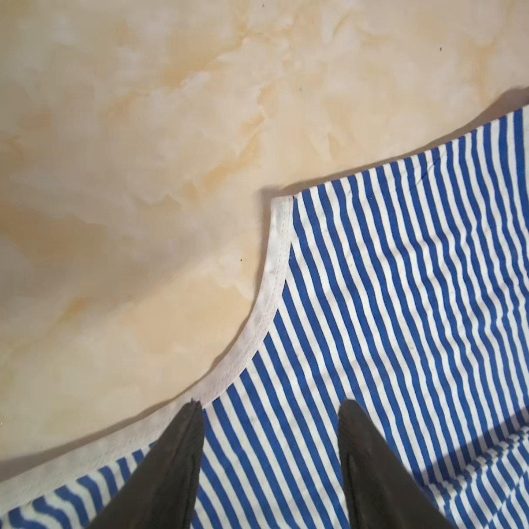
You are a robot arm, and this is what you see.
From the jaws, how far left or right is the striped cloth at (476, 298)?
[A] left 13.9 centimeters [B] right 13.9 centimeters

B

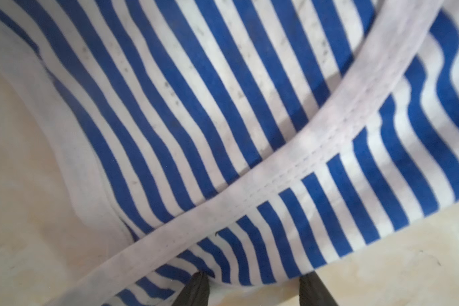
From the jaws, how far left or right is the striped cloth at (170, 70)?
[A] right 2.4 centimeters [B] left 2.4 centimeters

B

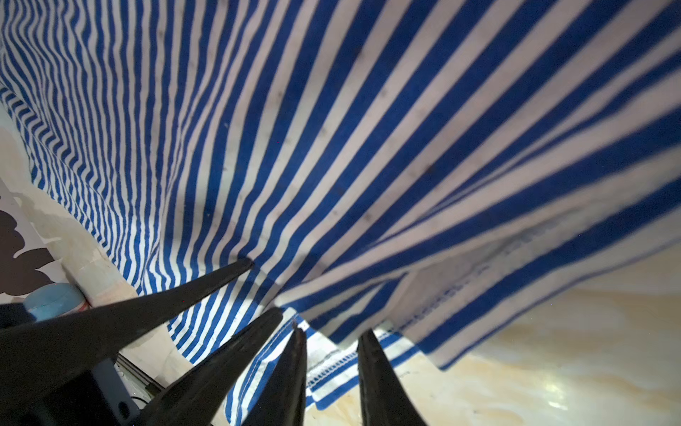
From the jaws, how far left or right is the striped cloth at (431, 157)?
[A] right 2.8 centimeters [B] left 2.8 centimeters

A

